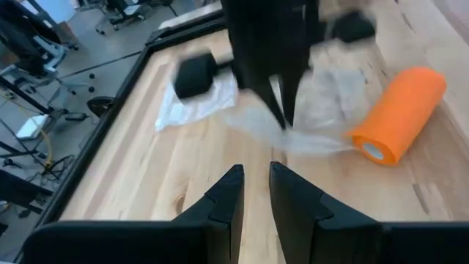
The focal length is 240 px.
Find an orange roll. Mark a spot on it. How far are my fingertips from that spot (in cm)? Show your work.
Where the fingertips would meet: at (258, 175), depth ~ 11.0 cm
Orange roll: at (383, 136), depth ~ 22.1 cm
Forward = object depth - fingertip depth = 22.1 - 11.0 = 11.1 cm
Right of the fingertips ~ 12.8 cm
Down from the fingertips ~ -1.7 cm
Distance = sqrt(forward**2 + right**2 + down**2) = sqrt(11.1**2 + 12.8**2 + (-1.7)**2) = 17.0 cm
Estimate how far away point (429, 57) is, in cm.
30.0
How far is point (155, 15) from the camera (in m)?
3.680
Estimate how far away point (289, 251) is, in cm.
7.9
